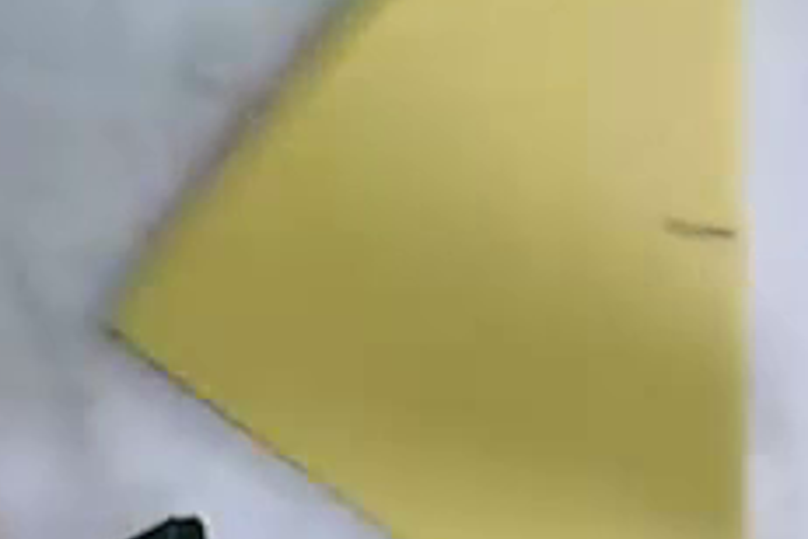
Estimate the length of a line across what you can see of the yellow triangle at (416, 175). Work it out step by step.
Physical size ≈ 3.9 cm
Edges: (208, 175), (743, 175)
Apparent size = 743 - 208 = 535 px
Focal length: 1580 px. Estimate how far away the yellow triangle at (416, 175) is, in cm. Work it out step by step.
Distance = focal length × physical size / apparent size = 1580 × 3.9 / 535 = 11.5 cm
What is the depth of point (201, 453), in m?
0.14
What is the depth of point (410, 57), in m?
0.11
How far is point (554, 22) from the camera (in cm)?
11.2
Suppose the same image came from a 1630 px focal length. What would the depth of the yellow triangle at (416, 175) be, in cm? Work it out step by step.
Distance = focal length × physical size / apparent size = 1630 × 3.9 / 535 = 11.9 cm
